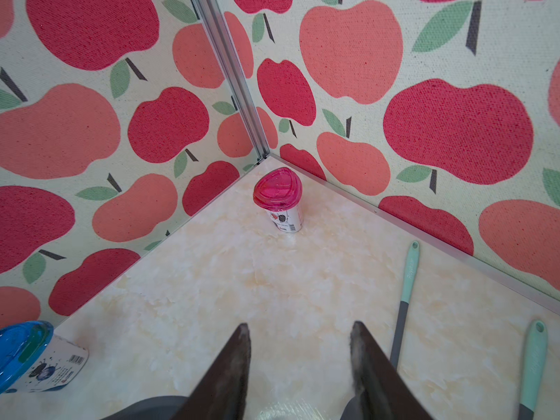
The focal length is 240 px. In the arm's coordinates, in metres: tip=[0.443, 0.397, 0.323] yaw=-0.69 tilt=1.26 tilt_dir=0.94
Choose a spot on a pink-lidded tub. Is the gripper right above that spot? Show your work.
Pink-lidded tub: at (278, 188)
Where the gripper would land: (345, 418)
Gap right in the image ≈ -0.076 m
Gap up in the image ≈ 0.299 m
Image right, in the arm's axes = (cos(yaw), sin(yaw)) = (cos(-0.69), sin(-0.69)) = (0.771, -0.637)
Image up, in the arm's axes = (-sin(yaw), cos(yaw)) = (0.637, 0.771)
Move = gap right · image right + gap up · image up = -0.076 · (0.771, -0.637) + 0.299 · (0.637, 0.771) = (0.132, 0.279) m
New position = tip + move = (0.443, 0.397) + (0.132, 0.279) = (0.575, 0.676) m
Length of the move = √(0.132² + 0.279²) = 0.309 m
Lined up (within 0.02 m)? 0.309 ≥ 0.02, so no
